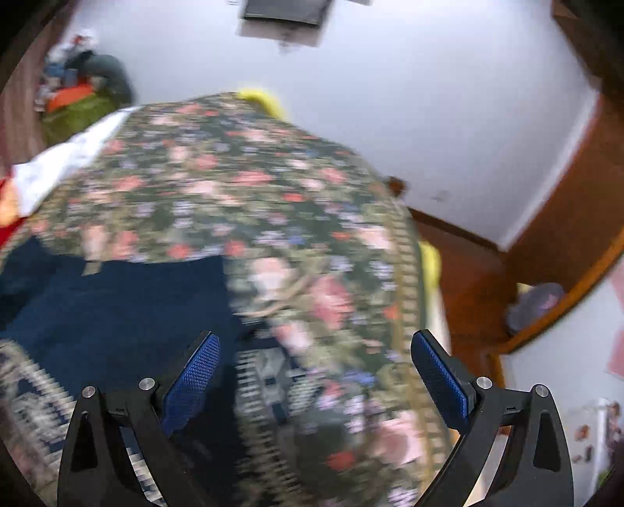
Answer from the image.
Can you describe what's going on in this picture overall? A bed with a flowery cover fills most of a room with plain pale walls, and a dark blue piece of clothing or cloth lies on top of it. A colourful pile of things sits in the far left corner, and a brown wooden door or panel is on the right. Two black gripper fingers with blue pads reach in from the bottom edge.
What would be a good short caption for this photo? Robot gripper over a flowery bed
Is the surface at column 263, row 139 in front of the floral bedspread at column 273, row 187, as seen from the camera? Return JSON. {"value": false}
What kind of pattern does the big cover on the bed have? It has a busy floral pattern of pink, red and pale blossoms on a dark green background.
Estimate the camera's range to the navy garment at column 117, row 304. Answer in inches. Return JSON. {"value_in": 7.1}
